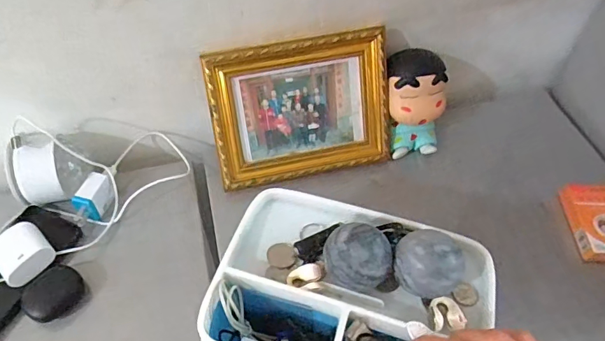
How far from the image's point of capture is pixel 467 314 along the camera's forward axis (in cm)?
34.8

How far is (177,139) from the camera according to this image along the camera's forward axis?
567mm

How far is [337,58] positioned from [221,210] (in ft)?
0.718

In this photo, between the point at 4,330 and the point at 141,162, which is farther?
the point at 141,162

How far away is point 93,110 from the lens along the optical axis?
51.5 centimetres

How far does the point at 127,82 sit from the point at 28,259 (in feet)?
0.709

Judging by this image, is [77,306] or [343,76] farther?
[343,76]

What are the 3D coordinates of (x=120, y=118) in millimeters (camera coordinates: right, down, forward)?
(-219, -63, 533)

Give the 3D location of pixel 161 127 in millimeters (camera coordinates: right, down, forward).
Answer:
(-175, -53, 551)

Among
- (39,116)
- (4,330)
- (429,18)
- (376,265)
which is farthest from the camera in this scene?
(429,18)

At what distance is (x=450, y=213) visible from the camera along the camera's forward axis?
573mm

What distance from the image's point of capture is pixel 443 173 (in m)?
0.582

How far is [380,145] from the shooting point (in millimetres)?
561

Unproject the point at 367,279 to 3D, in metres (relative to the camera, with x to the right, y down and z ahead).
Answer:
(0.046, 0.078, 0.326)

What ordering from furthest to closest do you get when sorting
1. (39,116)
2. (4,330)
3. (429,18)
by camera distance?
(429,18)
(39,116)
(4,330)

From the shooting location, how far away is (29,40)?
433 mm

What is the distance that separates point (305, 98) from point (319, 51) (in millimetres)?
55

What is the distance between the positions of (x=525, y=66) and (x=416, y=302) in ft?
1.395

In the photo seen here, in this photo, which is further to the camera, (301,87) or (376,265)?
(301,87)

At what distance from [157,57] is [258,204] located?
0.699 feet

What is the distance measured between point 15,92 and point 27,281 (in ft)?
0.656

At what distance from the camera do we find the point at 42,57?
1.472ft

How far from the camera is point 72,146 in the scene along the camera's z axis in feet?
1.638
